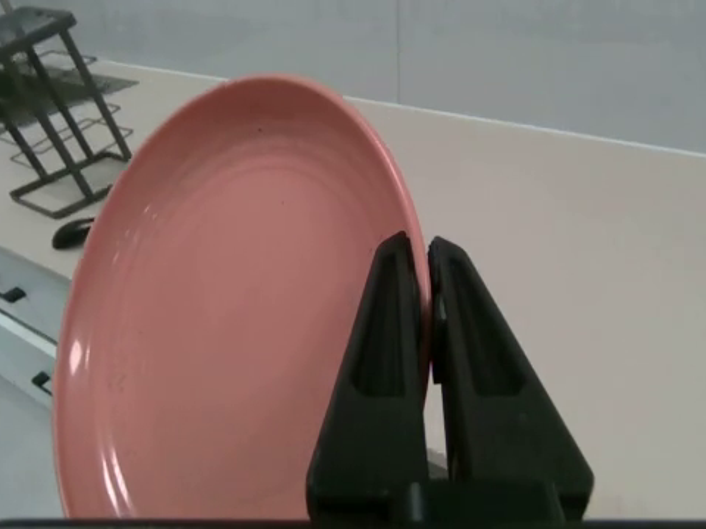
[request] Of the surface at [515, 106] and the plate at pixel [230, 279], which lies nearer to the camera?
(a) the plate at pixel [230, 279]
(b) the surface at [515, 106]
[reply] a
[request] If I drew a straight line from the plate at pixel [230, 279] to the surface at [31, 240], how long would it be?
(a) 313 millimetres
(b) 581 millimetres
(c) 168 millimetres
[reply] b
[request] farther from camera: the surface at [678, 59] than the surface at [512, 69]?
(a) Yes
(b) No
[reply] b
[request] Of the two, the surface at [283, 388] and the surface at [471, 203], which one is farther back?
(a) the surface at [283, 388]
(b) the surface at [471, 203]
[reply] b
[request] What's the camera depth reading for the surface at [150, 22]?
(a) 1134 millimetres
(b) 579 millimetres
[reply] a
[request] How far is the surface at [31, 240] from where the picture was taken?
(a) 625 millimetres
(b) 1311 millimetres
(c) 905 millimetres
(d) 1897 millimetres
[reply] a
